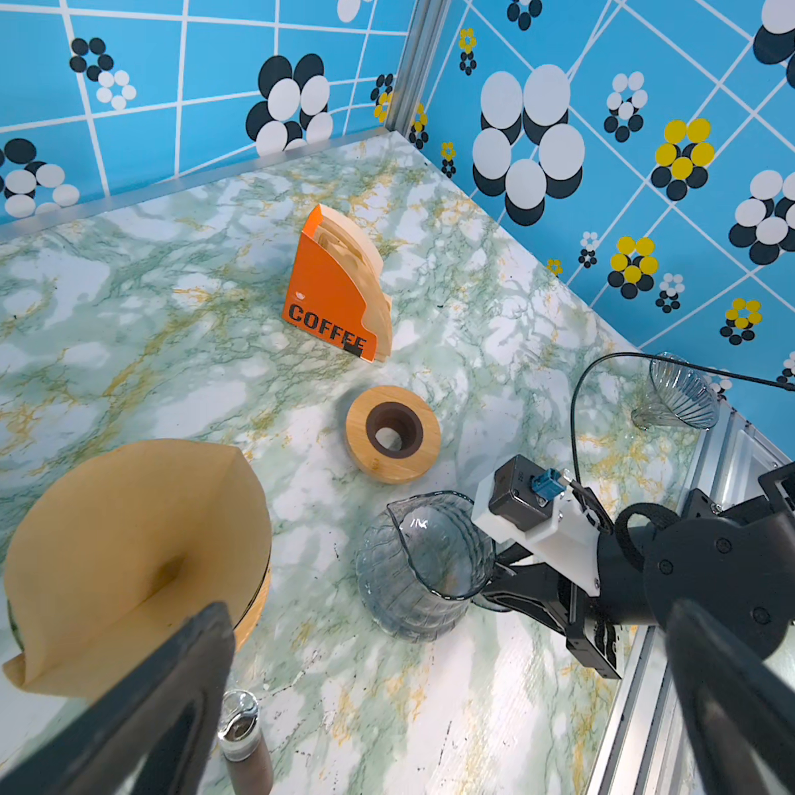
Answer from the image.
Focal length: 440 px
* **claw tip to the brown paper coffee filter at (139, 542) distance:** 20.3 cm.
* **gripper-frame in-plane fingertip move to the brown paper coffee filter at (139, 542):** Left 15.3 cm; down 8.5 cm.
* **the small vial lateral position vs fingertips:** Left 10.4 cm.
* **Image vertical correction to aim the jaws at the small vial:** Down.
